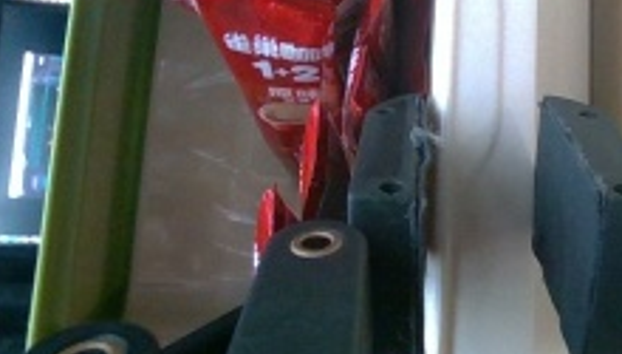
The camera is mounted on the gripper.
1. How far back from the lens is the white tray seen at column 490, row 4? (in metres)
0.090 m
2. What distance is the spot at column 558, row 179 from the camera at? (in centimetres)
8.3 cm
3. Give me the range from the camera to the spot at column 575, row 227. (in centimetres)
7.6 cm
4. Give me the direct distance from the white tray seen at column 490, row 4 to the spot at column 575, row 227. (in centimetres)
3.7 cm
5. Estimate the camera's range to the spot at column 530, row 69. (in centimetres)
9.2 cm
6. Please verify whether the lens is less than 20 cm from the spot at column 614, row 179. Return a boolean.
true
